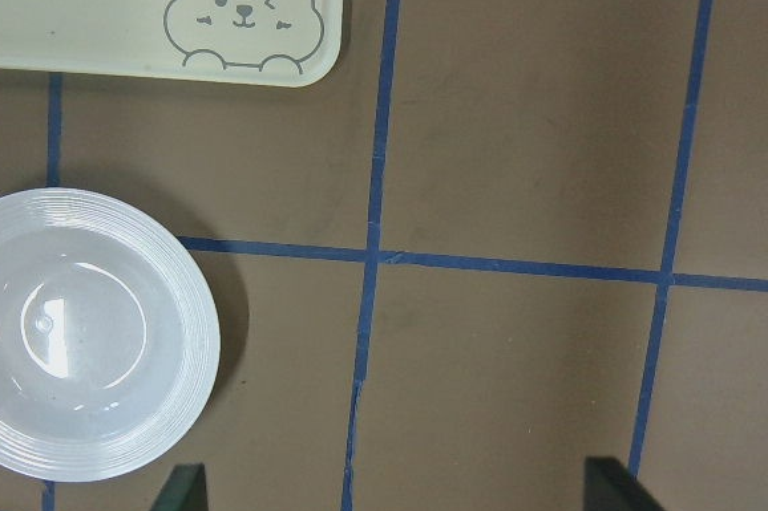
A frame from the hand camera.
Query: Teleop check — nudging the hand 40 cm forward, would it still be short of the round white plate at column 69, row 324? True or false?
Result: false
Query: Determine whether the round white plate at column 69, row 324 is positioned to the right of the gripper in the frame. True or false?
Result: false
